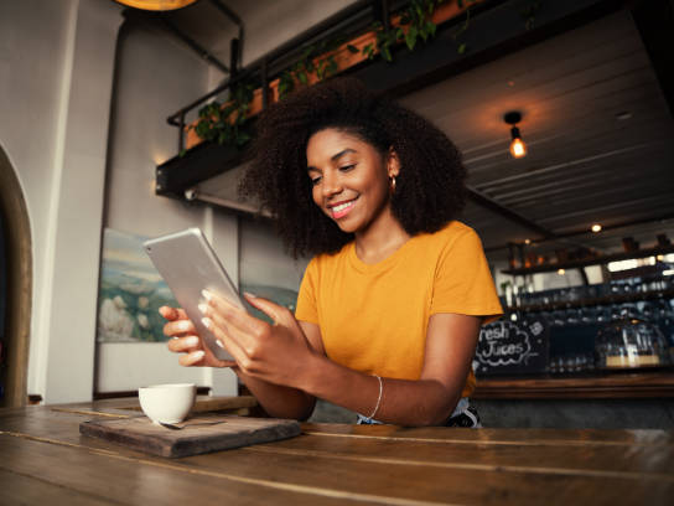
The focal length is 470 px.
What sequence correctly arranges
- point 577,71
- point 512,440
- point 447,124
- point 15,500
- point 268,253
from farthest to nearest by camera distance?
point 268,253 > point 447,124 > point 577,71 > point 512,440 > point 15,500

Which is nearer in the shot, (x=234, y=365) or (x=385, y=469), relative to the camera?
(x=385, y=469)

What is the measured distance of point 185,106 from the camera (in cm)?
567

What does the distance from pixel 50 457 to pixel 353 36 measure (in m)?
3.23

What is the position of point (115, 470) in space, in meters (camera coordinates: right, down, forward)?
(-0.31, 0.30, 0.65)

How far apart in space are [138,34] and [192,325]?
5287 mm

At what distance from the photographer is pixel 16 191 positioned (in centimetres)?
391

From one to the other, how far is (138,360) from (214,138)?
2.29 metres

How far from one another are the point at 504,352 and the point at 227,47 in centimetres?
519

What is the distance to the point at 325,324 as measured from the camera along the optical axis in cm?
148

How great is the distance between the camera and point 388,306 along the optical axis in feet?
4.40

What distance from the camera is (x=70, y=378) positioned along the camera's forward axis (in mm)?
3922

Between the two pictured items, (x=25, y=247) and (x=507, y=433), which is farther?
(x=25, y=247)

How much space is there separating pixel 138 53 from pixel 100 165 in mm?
1639

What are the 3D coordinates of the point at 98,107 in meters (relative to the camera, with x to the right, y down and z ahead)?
(-2.26, -1.38, 4.44)

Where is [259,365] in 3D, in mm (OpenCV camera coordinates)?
(-130, 189, 786)

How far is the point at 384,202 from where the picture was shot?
1497mm

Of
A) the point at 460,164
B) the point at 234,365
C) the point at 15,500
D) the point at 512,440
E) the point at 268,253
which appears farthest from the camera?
the point at 268,253

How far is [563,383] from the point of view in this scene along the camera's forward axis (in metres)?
2.11

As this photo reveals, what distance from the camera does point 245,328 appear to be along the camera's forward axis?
2.50ft

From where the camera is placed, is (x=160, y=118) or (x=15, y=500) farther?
(x=160, y=118)

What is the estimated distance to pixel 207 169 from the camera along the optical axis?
428 centimetres

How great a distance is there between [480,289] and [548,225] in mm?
5936
